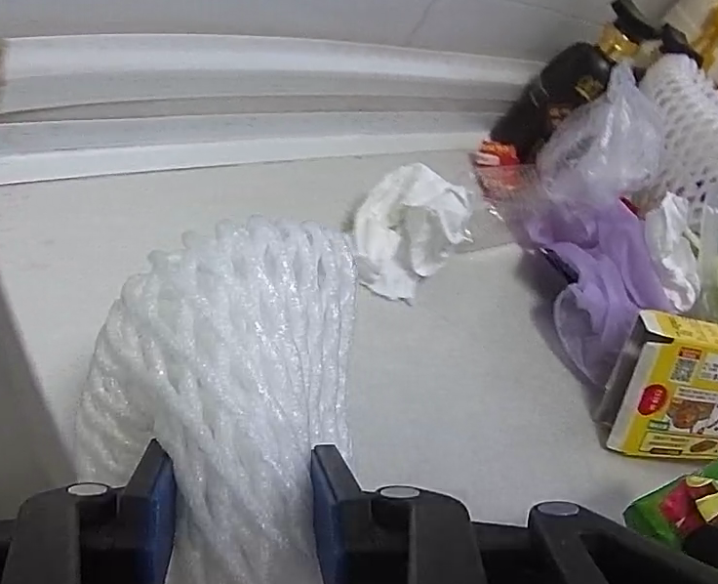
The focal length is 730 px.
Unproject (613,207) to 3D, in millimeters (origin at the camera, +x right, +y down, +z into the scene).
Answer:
(159, -52, 400)

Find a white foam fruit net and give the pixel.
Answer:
(238,354)

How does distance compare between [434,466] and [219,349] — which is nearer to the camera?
[219,349]

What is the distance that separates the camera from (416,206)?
1.141ft

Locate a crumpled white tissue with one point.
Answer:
(410,229)

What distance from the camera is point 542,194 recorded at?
429 millimetres

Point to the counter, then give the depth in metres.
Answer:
(446, 399), 0.332 metres

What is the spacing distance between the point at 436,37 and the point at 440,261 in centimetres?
16.0

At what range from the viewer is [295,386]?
0.471ft

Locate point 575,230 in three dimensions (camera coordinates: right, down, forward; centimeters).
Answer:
(13.8, -3.8, 41.7)

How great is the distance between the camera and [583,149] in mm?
399

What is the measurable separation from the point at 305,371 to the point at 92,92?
0.204 meters

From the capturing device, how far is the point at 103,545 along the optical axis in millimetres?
88

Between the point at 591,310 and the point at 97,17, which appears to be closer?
the point at 97,17

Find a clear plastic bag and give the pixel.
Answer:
(607,143)

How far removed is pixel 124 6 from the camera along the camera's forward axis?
0.273 m

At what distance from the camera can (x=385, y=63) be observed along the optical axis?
1.311 feet

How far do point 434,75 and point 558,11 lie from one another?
0.406 feet

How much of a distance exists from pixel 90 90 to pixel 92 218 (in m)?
0.059

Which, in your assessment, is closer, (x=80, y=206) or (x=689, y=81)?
(x=80, y=206)

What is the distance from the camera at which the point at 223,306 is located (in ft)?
0.488
